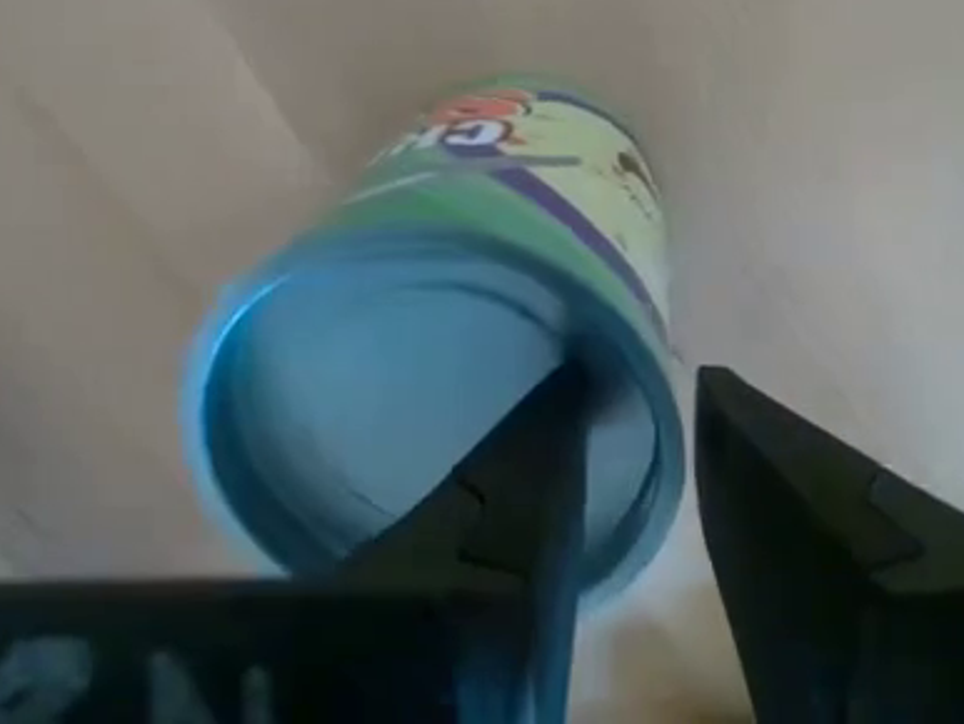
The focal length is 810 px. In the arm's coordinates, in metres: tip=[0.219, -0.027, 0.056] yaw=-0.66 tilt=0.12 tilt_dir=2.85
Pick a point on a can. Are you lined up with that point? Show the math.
Can: pixel (438, 365)
Going straight down, the gripper lands at: (656, 410)
Error right in the picture ≈ -0.028 m
Error up in the picture ≈ 0.007 m
Picture right, in the arm's axes = (cos(yaw), sin(yaw)) = (cos(-0.66), sin(-0.66)) = (0.790, -0.613)
Picture up, in the arm's axes = (-sin(yaw), cos(yaw)) = (0.613, 0.790)
Move = error right × picture right + error up × picture up = -0.028 × (0.790, -0.613) + 0.007 × (0.613, 0.790) = (-0.018, 0.023) m
New position = tip + move = (0.219, -0.027) + (-0.018, 0.023) = (0.201, -0.004) m
Length of the move = √((-0.018)² + 0.023²) = 0.029 m
Lined up (within 0.02 m)? 0.029 ≥ 0.02, so no
